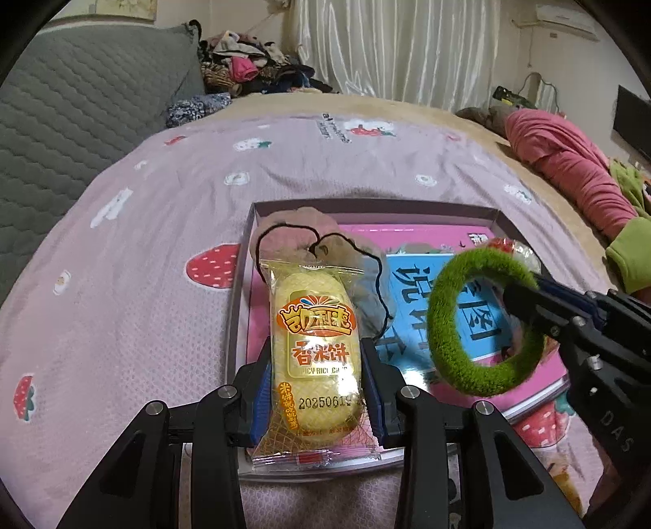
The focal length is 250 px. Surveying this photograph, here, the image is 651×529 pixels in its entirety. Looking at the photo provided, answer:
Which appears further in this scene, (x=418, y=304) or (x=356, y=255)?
(x=418, y=304)

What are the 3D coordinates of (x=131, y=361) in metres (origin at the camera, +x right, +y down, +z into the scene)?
(-0.146, 0.063, 0.145)

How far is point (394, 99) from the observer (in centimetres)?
189.7

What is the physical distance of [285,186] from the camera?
0.30m

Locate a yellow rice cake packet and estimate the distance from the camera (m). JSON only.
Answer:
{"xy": [316, 342], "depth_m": 0.103}

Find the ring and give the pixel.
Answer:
(480, 322)

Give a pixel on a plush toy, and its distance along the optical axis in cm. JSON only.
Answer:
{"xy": [309, 236], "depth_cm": 16.8}

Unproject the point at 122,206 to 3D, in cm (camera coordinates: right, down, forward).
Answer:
(-29.7, -10.7, 27.6)

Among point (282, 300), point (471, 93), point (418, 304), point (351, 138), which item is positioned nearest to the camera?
point (282, 300)

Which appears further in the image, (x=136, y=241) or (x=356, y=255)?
(x=136, y=241)

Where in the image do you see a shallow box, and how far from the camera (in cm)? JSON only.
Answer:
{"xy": [366, 206], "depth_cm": 25.3}

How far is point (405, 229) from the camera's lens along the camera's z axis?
260mm

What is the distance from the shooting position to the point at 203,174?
12.77 inches

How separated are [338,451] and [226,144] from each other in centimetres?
50.0

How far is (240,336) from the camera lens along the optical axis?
0.16 metres

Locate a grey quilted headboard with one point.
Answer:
(73, 106)

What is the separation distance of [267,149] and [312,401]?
0.41 metres

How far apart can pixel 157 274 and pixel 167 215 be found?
101 millimetres

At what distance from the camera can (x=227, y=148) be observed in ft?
1.30

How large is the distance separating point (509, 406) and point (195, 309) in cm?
26.2

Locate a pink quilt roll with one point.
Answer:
(570, 163)

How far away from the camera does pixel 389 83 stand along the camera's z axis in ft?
5.79

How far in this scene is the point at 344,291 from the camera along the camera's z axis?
0.13 meters
